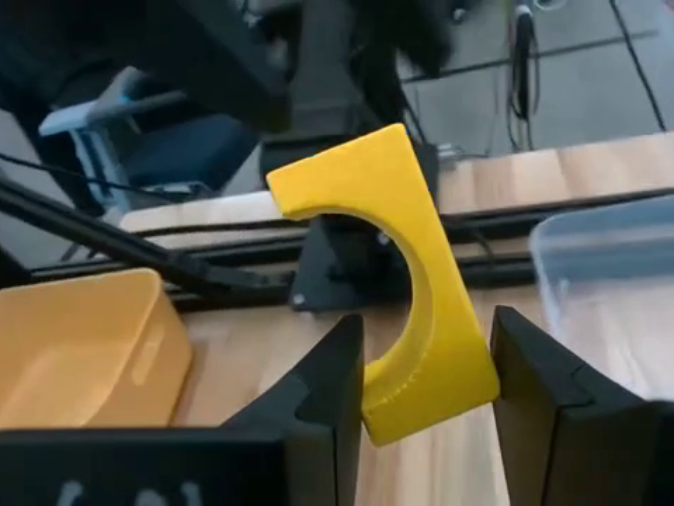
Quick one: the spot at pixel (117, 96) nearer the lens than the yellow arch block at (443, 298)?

No

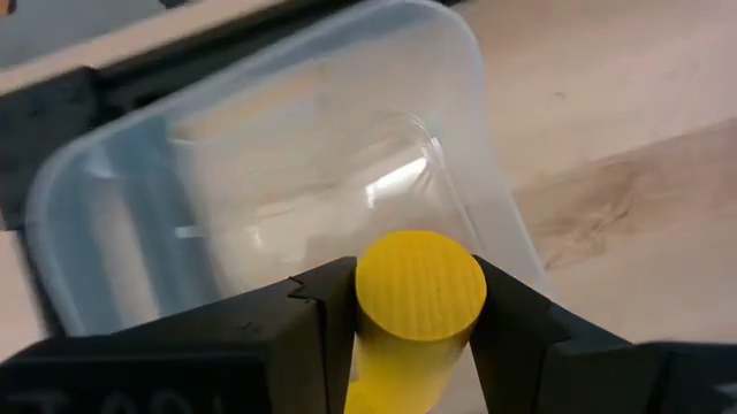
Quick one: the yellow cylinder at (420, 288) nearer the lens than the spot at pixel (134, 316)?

Yes

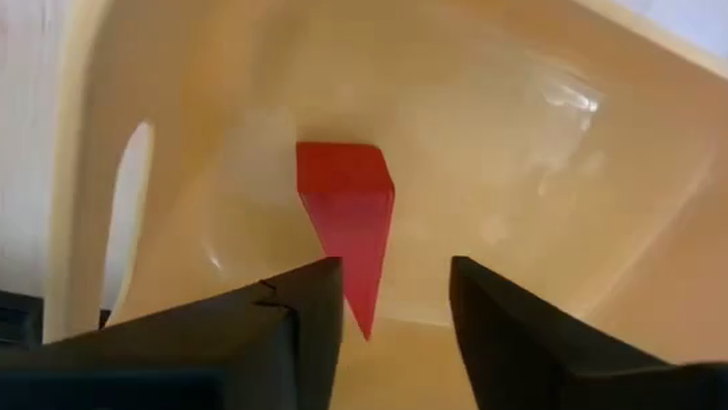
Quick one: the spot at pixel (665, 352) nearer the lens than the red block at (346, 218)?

No

